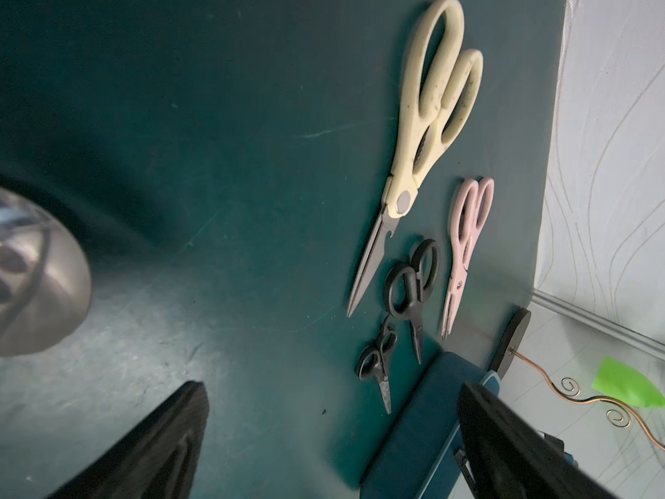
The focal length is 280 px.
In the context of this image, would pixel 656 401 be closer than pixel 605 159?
No

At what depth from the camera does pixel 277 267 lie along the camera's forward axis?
15.1cm

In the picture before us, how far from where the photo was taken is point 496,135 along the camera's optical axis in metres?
0.275

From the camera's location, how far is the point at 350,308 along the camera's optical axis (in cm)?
20.4

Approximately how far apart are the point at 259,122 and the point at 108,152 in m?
0.054

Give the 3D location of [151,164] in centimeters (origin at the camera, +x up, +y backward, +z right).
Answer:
(2.8, -9.8, -6.3)

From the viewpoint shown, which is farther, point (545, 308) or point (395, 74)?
point (545, 308)

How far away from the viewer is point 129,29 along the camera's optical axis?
0.082 metres

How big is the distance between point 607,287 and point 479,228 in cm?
58.2

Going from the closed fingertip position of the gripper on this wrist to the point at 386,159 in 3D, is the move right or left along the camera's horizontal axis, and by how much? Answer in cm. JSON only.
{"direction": "right", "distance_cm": 3.4}

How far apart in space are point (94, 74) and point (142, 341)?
0.092m

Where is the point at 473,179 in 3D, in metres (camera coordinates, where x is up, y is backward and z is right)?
(0.060, -0.255, 0.130)

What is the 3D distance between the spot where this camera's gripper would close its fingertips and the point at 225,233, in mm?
79

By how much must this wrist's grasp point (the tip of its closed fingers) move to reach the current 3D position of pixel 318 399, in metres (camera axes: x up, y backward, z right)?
(-0.063, -0.128, -0.012)

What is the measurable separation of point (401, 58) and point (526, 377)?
0.878 meters

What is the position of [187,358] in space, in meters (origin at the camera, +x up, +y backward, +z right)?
(-0.049, -0.134, -0.069)

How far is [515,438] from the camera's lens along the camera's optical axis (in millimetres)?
70

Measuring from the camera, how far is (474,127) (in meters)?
0.239

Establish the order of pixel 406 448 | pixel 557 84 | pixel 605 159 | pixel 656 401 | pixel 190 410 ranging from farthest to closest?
pixel 656 401, pixel 605 159, pixel 557 84, pixel 406 448, pixel 190 410

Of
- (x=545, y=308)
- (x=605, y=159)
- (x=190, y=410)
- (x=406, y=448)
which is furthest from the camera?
(x=545, y=308)

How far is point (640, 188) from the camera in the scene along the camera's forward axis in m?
0.416

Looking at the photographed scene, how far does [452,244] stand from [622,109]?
11.95 inches

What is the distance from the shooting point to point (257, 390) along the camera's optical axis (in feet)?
0.574

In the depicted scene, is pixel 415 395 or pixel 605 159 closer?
pixel 415 395

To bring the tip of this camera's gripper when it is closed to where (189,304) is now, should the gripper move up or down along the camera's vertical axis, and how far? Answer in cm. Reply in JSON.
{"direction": "up", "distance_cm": 2.5}

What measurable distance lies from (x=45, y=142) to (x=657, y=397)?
1025mm

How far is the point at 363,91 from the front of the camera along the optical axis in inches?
5.77
